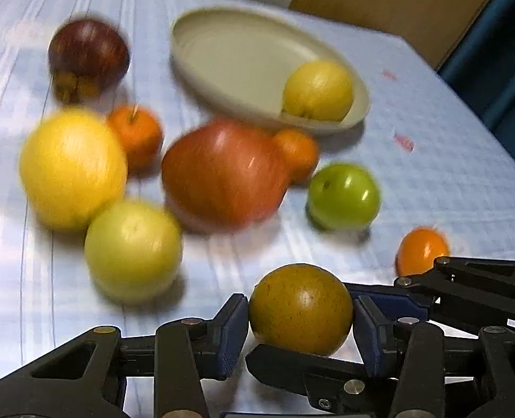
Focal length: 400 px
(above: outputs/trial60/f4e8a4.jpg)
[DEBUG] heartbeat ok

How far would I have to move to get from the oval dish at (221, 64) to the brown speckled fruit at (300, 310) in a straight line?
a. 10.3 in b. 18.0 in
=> a
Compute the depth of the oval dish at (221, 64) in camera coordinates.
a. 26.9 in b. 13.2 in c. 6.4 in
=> b
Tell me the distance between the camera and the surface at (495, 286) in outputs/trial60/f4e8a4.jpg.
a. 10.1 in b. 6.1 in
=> b
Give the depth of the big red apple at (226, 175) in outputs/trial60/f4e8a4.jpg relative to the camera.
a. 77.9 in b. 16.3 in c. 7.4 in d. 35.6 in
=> c
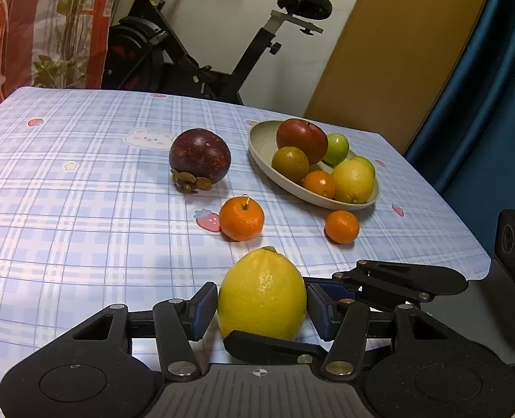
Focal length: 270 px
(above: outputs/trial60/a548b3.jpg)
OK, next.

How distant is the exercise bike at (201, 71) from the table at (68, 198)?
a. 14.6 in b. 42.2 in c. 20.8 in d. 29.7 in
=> d
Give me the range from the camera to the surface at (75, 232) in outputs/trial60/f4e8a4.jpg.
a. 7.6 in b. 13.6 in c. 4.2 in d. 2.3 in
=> a
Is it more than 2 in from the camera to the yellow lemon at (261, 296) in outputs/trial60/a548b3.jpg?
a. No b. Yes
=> b
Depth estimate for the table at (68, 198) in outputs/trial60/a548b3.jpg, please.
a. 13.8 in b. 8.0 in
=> b
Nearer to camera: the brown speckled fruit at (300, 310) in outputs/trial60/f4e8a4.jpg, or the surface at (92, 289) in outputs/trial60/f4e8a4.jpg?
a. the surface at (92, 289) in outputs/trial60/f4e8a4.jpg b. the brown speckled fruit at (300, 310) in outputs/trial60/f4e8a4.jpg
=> b
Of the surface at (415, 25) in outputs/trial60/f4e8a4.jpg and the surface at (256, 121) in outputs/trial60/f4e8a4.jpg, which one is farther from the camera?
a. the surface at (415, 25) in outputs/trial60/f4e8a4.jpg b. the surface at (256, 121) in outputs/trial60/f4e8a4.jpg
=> a
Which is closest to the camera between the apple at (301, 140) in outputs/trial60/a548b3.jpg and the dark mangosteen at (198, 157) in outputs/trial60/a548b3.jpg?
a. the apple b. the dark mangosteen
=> b
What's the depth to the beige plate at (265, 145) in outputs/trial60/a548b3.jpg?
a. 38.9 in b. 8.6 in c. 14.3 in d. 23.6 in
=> c
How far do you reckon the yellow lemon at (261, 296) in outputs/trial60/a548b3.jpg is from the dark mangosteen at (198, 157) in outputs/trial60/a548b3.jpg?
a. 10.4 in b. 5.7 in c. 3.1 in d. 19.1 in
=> b
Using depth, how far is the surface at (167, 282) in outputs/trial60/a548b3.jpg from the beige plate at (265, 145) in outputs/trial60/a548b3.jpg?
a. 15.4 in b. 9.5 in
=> b
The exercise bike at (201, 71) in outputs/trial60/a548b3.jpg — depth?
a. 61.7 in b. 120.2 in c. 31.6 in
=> c
